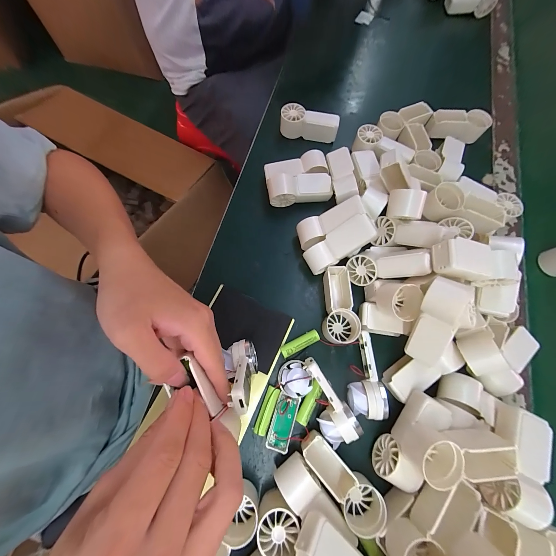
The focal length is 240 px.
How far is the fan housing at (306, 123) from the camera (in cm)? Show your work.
Endpoints: (280, 119), (339, 126)
True span ≈ 9.9 cm
Span in the image = √((339 − 280)² + (126 − 119)²) = 59 px
Depth = focal length × true span ÷ span in the image = 240 × 9.9 ÷ 59 = 40.3 cm
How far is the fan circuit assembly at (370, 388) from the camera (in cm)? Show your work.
Endpoints: (361, 332), (383, 420)
True span ≈ 10.6 cm
Span in the image = √((383 − 361)² + (420 − 332)²) = 91 px
Depth = focal length × true span ÷ span in the image = 240 × 10.6 ÷ 91 = 28.0 cm
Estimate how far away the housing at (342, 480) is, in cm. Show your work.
Endpoints: (311, 431), (380, 535)
True span ≈ 12.8 cm
Span in the image = √((380 − 311)² + (535 − 431)²) = 125 px
Depth = focal length × true span ÷ span in the image = 240 × 12.8 ÷ 125 = 24.6 cm
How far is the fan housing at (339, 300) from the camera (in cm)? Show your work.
Endpoints: (341, 266), (341, 344)
True span ≈ 10.0 cm
Span in the image = 344 − 266 = 78 px
Depth = focal length × true span ÷ span in the image = 240 × 10.0 ÷ 78 = 30.8 cm
